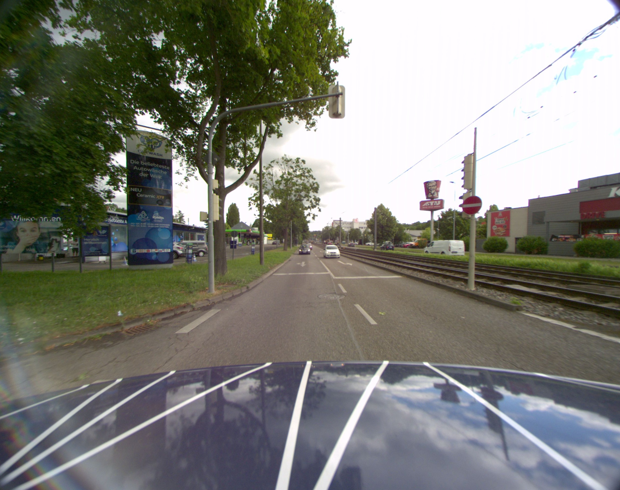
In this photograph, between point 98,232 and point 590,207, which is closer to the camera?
point 98,232

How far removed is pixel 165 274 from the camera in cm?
1153

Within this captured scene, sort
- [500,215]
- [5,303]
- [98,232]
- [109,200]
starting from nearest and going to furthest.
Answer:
[5,303]
[109,200]
[98,232]
[500,215]

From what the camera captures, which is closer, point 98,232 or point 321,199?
point 98,232

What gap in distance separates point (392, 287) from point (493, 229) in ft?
134

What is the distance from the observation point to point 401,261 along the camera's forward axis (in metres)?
17.6

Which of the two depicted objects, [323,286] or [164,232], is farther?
[164,232]

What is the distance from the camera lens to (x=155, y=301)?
245 inches

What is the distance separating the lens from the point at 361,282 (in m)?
9.03

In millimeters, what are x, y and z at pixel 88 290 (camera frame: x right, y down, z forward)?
(-7267, 1484, 7417)

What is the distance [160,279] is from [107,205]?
352 centimetres

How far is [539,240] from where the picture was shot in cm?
2605

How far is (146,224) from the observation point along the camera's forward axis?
12.2 metres

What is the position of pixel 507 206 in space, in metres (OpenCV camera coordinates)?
(32.39, -6.37, 37.42)

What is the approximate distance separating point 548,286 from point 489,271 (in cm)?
423

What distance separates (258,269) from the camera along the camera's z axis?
43.3 feet

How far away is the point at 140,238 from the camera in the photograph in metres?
12.1

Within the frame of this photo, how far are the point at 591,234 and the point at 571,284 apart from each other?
22.0 meters

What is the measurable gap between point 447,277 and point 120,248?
981 inches

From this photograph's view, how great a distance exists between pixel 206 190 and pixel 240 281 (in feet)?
12.3

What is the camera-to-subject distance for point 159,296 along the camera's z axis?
6774 mm

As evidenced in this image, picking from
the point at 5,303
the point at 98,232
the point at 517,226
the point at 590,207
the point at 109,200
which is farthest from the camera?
the point at 517,226

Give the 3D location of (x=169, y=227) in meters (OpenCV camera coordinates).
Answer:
(-7.99, -0.99, 12.94)
